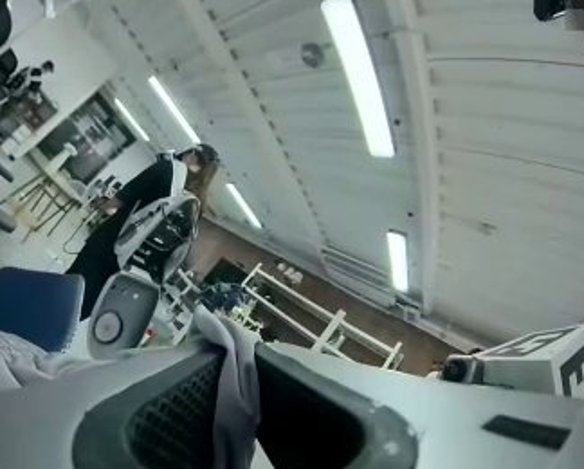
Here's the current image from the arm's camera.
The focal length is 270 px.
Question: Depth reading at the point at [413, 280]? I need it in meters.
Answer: 3.92m

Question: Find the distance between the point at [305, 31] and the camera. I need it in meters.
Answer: 1.89m

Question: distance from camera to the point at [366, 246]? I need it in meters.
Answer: 4.11m

